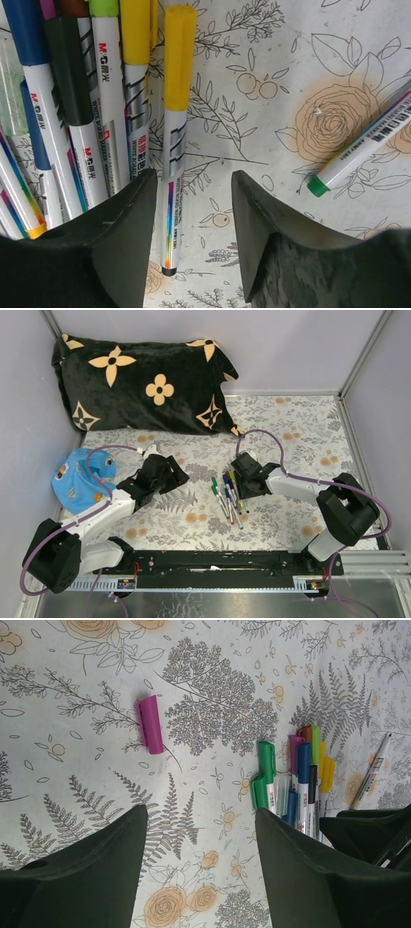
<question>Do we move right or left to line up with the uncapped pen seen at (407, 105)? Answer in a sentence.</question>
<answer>For the uncapped pen seen at (407, 105), it's right.</answer>
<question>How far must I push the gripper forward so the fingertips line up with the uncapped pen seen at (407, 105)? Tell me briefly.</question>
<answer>2 centimetres forward.</answer>
